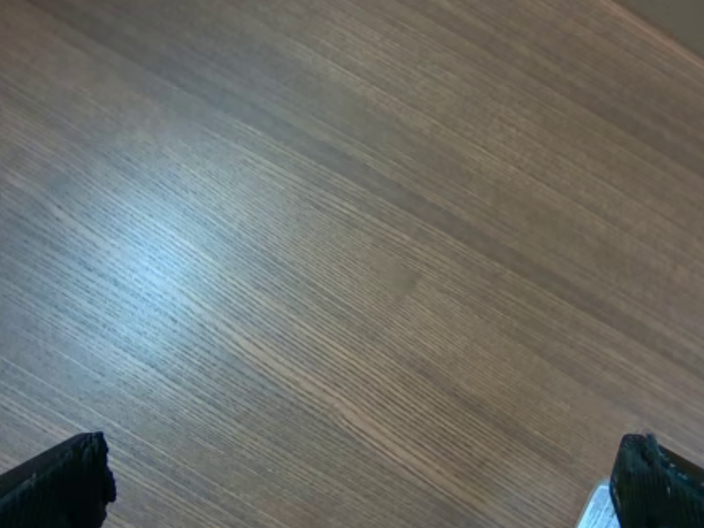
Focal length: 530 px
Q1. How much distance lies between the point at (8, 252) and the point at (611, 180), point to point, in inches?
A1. 14.9 inches

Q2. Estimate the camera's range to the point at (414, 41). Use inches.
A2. 14.7 inches from the camera.

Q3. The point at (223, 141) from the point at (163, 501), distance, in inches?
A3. Looks like 8.2 inches.

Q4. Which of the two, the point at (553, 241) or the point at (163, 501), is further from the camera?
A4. My answer is the point at (553, 241).

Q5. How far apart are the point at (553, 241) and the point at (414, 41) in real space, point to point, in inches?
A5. Straight line: 6.7 inches.

